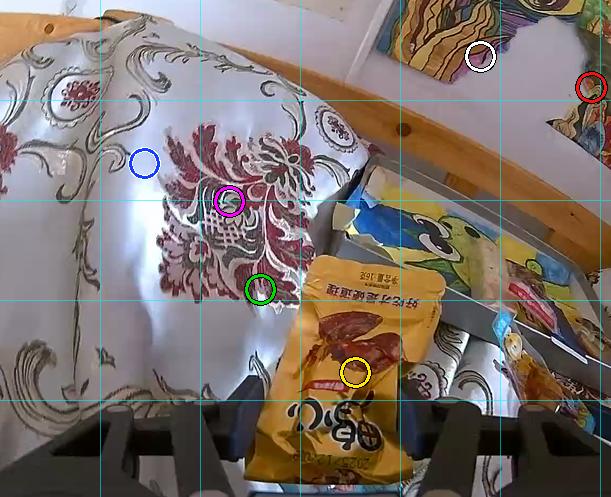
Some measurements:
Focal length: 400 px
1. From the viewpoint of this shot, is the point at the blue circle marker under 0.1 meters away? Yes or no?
no
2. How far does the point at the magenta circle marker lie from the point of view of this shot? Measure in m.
0.317 meters
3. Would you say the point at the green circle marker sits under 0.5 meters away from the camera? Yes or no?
yes
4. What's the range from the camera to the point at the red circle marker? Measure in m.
0.483 meters
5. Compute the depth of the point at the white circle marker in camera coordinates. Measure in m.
0.511 meters
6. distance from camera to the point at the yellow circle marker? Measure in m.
0.142 meters
